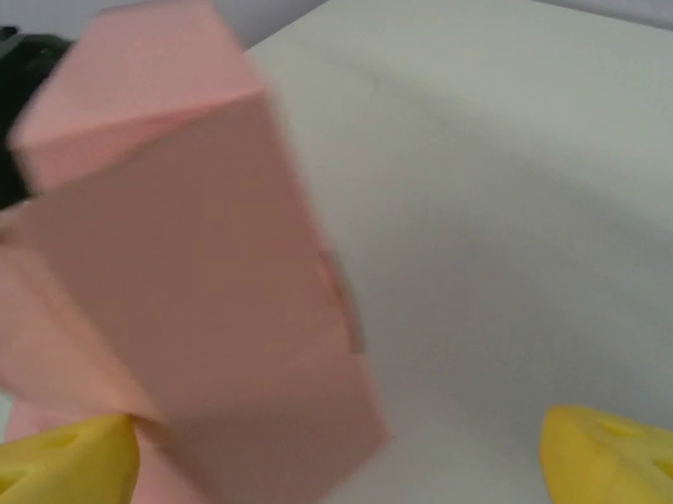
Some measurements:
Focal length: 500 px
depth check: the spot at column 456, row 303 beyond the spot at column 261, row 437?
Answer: Yes
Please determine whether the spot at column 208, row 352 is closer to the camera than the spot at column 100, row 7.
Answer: Yes
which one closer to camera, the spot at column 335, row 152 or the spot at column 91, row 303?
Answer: The spot at column 91, row 303
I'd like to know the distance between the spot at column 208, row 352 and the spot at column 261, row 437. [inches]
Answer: About 1.0 inches
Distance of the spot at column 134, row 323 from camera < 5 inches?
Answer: Yes
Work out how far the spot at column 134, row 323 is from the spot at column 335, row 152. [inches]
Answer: About 16.0 inches
